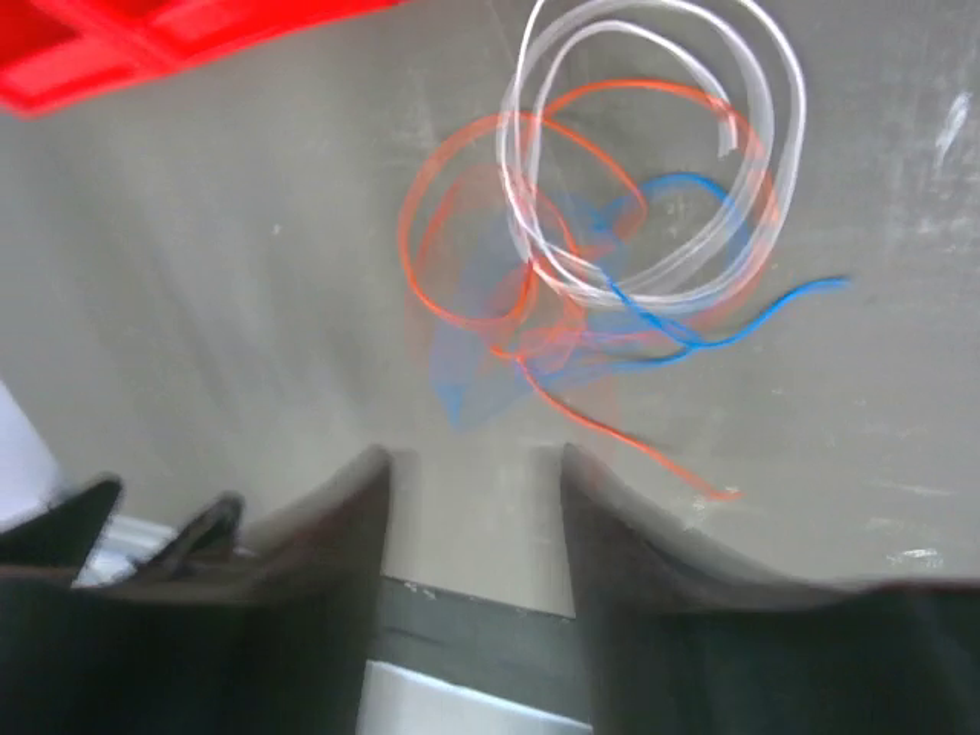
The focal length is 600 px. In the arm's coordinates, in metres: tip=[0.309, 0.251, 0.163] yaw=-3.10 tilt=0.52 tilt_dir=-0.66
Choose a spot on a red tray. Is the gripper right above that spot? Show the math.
Red tray: pixel (69, 52)
Going straight down, the gripper lands at: (614, 260)
Offset right in the picture ≈ -0.246 m
Offset up in the picture ≈ 0.076 m
Picture right, in the arm's axes = (cos(yaw), sin(yaw)) = (cos(-3.10), sin(-3.10)) = (-0.999, -0.042)
Picture up, in the arm's axes = (-sin(yaw), cos(yaw)) = (0.042, -0.999)
Move = offset right * picture right + offset up * picture up = -0.246 * (-0.999, -0.042) + 0.076 * (0.042, -0.999) = (0.249, -0.066) m
Goal = tip + move = (0.309, 0.251) + (0.249, -0.066) = (0.558, 0.185) m
Length of the move = sqrt(0.249^2 + (-0.066)^2) = 0.258 m
Lined up (within 0.02 m)? 0.258 >= 0.02, so no
